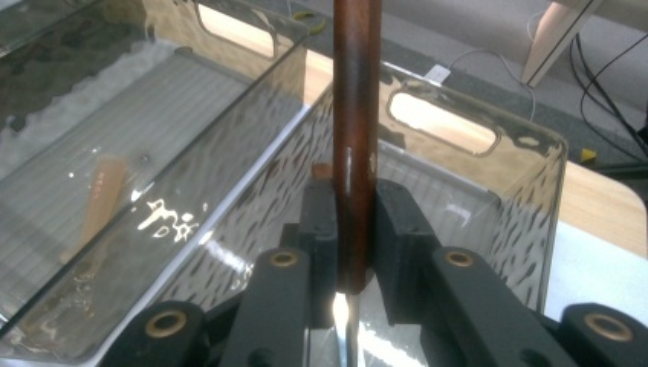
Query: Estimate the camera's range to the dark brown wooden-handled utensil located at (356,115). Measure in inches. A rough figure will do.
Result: About 3 inches.
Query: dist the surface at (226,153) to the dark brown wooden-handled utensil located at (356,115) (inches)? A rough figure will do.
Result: About 6 inches.
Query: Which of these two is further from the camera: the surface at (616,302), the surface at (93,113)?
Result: The surface at (93,113).
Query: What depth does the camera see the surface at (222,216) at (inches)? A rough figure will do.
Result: About 6 inches.
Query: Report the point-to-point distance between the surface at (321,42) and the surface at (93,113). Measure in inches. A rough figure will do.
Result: About 52 inches.
